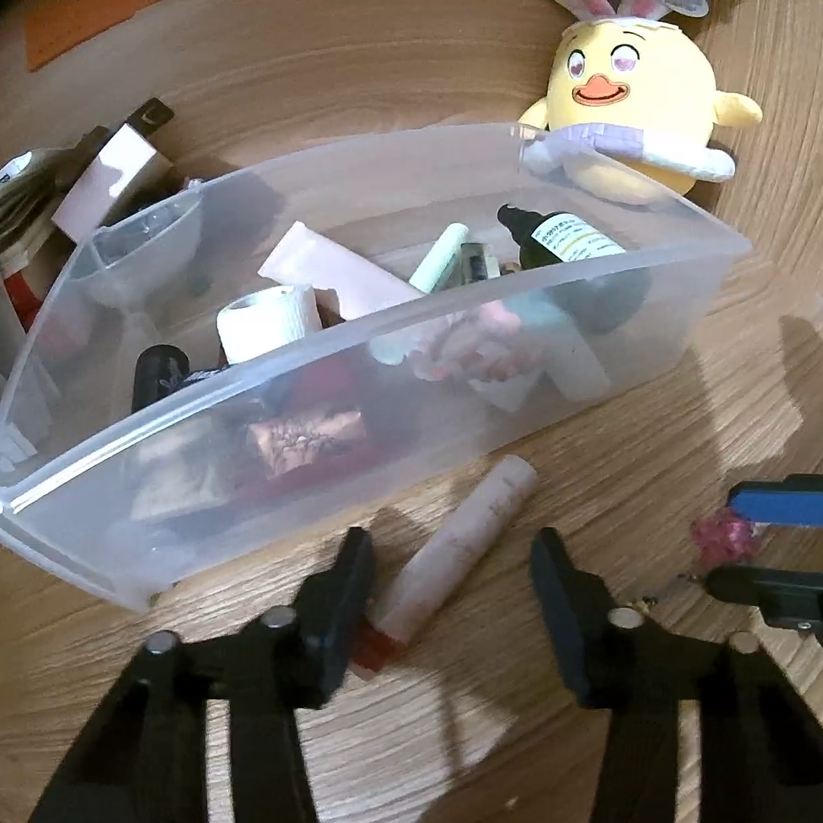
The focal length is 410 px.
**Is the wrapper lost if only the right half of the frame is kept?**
No.

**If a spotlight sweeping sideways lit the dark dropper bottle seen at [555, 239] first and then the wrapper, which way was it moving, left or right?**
Right.

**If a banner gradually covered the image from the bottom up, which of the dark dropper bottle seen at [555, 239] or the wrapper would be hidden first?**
The wrapper.

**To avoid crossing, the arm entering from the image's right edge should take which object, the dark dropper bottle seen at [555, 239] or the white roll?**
The dark dropper bottle.

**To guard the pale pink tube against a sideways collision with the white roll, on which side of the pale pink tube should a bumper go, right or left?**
Left.

